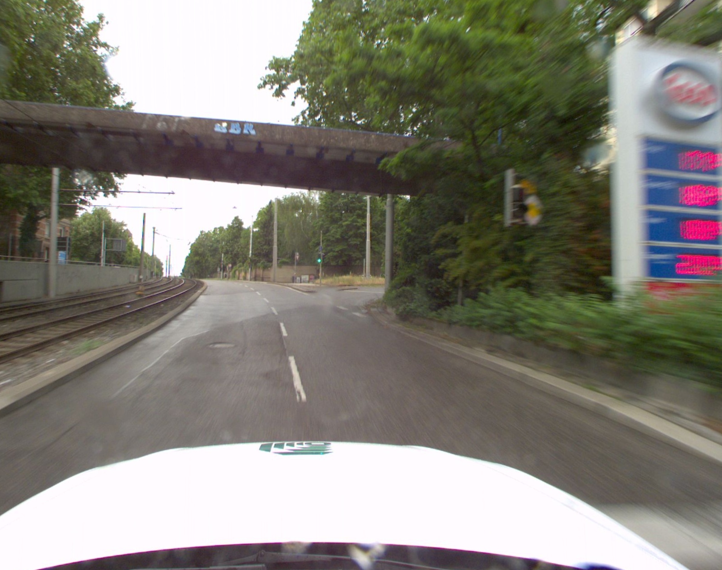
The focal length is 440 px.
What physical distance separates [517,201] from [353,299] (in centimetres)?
1635

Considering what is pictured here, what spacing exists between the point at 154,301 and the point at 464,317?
1787cm

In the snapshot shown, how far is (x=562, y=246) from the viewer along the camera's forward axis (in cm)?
811

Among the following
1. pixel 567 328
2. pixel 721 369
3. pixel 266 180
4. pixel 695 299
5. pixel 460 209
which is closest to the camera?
pixel 721 369

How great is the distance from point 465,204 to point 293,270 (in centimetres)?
5657

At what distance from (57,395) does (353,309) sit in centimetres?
1402

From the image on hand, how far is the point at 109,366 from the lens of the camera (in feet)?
23.4

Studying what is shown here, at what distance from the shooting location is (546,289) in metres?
8.23

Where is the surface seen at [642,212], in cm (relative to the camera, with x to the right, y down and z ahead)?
(384, -102, 689)

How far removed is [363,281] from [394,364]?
111ft

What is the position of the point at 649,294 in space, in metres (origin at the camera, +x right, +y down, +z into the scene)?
(3.26, 0.10, 5.75)

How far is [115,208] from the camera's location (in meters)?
22.0

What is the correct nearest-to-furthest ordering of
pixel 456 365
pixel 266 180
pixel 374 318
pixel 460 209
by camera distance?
1. pixel 456 365
2. pixel 460 209
3. pixel 374 318
4. pixel 266 180

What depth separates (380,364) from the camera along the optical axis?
771cm

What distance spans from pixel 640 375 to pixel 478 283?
205 inches

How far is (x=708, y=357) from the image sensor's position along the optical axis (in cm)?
498

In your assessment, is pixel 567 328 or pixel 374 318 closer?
pixel 567 328

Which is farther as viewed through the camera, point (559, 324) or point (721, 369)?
point (559, 324)

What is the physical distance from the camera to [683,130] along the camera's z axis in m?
7.22

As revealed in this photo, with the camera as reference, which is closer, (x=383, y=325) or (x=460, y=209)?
(x=460, y=209)

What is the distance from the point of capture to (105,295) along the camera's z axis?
79.8 ft

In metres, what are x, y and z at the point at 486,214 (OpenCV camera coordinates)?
(2.57, -1.49, 9.96)

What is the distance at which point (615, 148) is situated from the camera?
7056 mm
